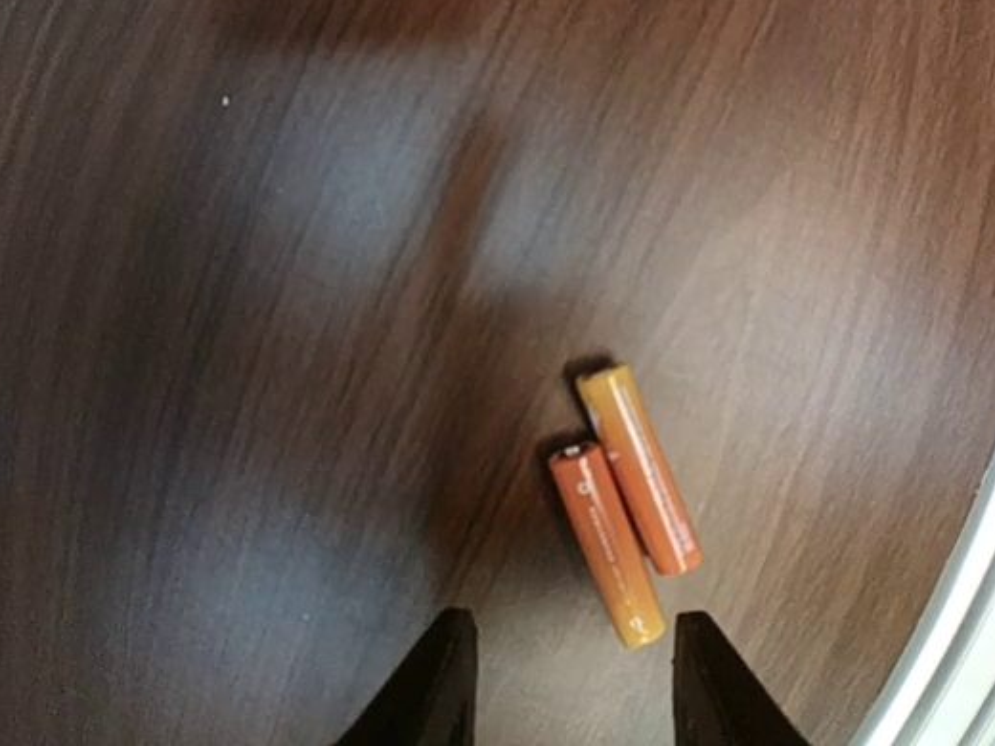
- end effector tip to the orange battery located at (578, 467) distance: 32 millimetres
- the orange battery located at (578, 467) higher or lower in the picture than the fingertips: higher
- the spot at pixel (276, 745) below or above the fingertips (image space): below
